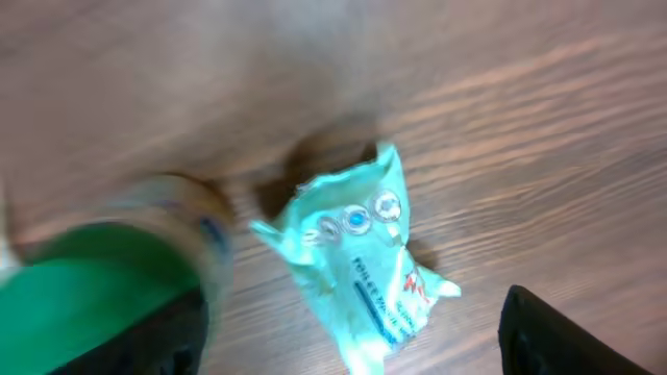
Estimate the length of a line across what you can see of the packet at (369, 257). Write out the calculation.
Real size ≈ 9.2 cm
Opposite edges: (315, 177), (420, 331)
Apparent size = sqrt((420 - 315)^2 + (331 - 177)^2) = 186 px
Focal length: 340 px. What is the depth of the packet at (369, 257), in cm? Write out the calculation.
Depth = focal length * real size / apparent size = 340 * 9.2 / 186 = 16.8 cm
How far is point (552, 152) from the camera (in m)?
0.19
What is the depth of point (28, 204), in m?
0.17
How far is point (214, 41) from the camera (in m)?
0.15
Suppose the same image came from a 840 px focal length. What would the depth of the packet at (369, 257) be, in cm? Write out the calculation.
Depth = focal length * real size / apparent size = 840 * 9.2 / 186 = 41.5 cm
